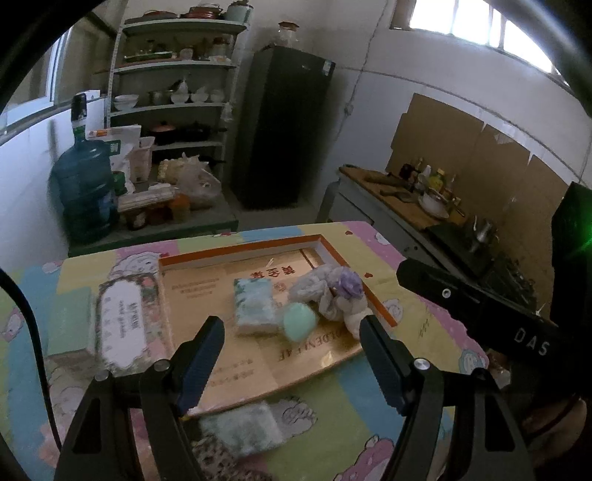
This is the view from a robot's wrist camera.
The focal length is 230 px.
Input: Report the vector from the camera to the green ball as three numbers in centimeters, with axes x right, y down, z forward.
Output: (0.8, 7.2, 26.2)
